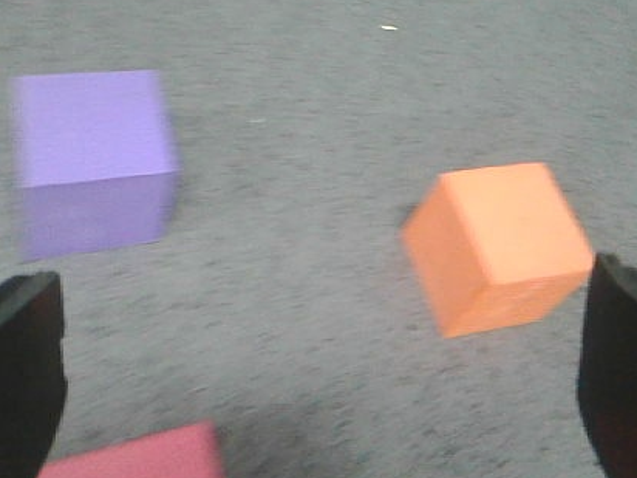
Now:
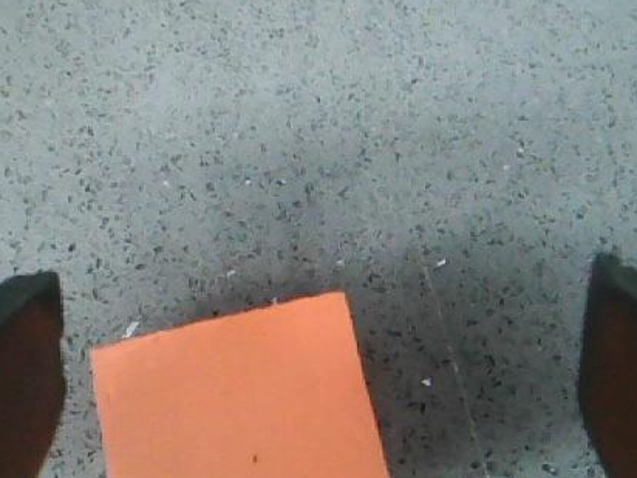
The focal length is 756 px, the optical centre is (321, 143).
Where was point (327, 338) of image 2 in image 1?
[543, 174]
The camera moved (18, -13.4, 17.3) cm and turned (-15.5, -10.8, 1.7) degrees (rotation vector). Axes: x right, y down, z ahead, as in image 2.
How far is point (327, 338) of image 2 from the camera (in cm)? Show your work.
Match in image 1: (543, 174)
Lens distortion: small
Corrected for the turn = (543, 174) rotated by (15.5, 10.8, -1.7) degrees = (717, -50)
Disparity in x = 717 − 327 = 390 px
Pixels from centre = 717 − 321 = 396 px
Depth = (focal length × move right − pixels from centre × move ahead) ÷ disparity = (756 × 18 − 396 × 17.3) ÷ 390 = (13608 − 6850.8) ÷ 390 = 6757.2 ÷ 390 = 17.3 cm
